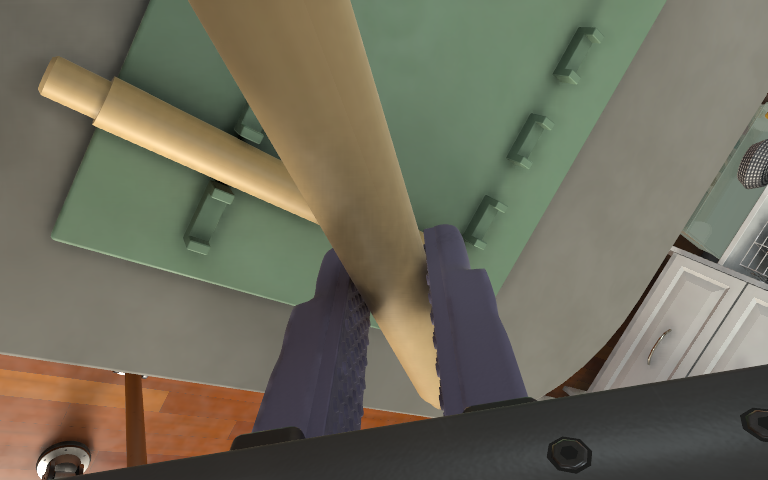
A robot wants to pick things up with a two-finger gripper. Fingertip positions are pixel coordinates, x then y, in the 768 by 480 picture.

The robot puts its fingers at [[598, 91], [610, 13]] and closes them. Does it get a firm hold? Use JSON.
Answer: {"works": false, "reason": "misses"}

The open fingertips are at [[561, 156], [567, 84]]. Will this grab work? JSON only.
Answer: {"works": false, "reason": "finger_hits_object"}

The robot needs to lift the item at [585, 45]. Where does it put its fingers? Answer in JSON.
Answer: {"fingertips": [[557, 41], [586, 69]]}

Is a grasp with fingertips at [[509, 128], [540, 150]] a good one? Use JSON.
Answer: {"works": true}

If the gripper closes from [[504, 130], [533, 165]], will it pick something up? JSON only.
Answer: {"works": true}

